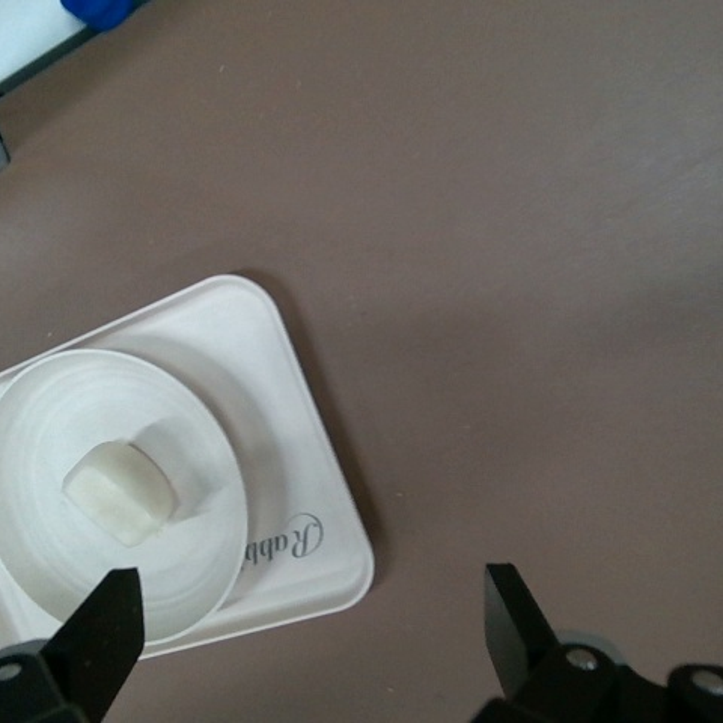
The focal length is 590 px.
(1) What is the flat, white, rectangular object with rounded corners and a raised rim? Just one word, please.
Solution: Tray
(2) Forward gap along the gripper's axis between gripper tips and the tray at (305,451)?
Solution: 19.6 centimetres
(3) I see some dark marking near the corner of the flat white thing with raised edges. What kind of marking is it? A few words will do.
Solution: Upside-down cursive-style lettering
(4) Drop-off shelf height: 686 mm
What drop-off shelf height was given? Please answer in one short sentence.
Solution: The drop-off shelf height is 686 mm.
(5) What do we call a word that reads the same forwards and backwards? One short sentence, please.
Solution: It is called a palindrome.
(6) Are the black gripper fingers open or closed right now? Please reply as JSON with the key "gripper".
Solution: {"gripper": "open"}
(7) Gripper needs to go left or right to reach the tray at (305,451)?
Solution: left
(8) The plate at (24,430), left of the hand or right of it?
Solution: left
